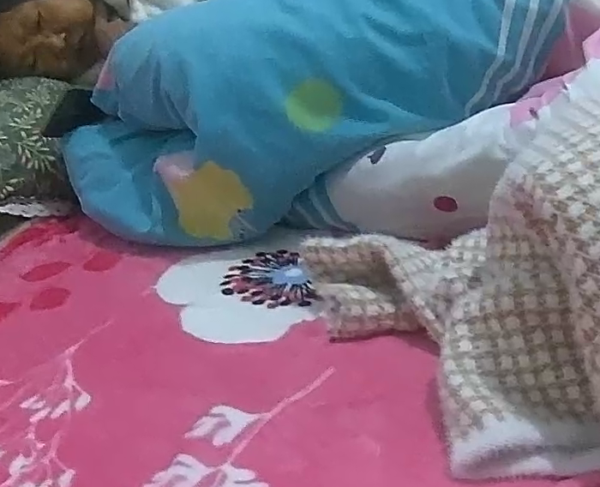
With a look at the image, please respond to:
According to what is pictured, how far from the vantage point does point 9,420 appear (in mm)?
386

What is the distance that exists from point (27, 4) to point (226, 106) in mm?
427

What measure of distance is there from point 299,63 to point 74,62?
409 millimetres

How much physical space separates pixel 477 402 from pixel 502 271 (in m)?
0.09

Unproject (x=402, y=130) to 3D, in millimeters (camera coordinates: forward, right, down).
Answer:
(567, 87, -102)

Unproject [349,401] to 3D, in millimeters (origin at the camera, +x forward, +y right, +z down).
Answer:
(382, 29, 95)

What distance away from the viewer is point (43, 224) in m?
0.74

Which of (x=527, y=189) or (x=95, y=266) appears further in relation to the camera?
(x=95, y=266)

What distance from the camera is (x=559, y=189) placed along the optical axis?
34.8cm

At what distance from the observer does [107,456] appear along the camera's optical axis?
0.34 meters

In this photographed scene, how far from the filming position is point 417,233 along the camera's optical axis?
565 mm

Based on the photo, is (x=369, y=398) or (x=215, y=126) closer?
(x=369, y=398)

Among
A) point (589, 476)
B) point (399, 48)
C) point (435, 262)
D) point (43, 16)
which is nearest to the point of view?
point (589, 476)

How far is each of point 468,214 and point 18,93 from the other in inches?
22.31

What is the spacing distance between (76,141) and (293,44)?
0.958ft

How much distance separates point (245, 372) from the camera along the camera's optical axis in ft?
1.37

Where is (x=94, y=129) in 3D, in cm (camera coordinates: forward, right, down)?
(70.4, -23.2, -13.7)

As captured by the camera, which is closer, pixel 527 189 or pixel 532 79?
pixel 527 189

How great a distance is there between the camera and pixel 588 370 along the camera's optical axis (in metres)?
0.31

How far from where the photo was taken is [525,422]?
0.32 meters

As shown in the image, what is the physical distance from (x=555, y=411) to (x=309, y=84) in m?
0.34

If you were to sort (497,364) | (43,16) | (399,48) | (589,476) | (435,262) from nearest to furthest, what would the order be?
(589,476) < (497,364) < (435,262) < (399,48) < (43,16)

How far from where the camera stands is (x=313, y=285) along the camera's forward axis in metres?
0.50
